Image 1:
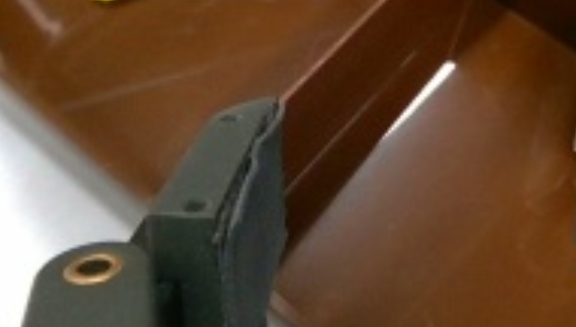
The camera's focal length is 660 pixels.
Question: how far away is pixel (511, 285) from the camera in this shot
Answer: It's about 16.8 centimeters away.

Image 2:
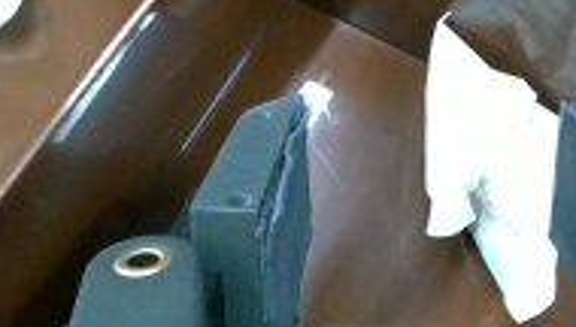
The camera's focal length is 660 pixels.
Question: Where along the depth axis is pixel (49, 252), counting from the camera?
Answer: Somewhere near 12.0 centimeters.

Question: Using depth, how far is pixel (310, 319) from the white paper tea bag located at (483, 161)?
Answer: Roughly 4.8 centimeters.

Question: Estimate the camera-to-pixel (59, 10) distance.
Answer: Looks like 16.3 centimeters.

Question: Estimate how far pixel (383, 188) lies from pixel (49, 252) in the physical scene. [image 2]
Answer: roughly 6.6 centimeters

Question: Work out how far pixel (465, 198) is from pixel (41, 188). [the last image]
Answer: About 7.3 centimeters.

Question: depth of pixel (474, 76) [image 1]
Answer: It's roughly 19.2 centimeters from the lens.

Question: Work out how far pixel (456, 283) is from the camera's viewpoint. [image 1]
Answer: Maybe 16.9 centimeters.

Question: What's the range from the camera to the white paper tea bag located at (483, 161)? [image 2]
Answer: 12.3 centimeters from the camera.

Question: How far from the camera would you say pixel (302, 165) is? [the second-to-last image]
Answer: About 17.4 centimeters.

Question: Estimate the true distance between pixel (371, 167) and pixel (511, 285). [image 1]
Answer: 4.9 centimeters

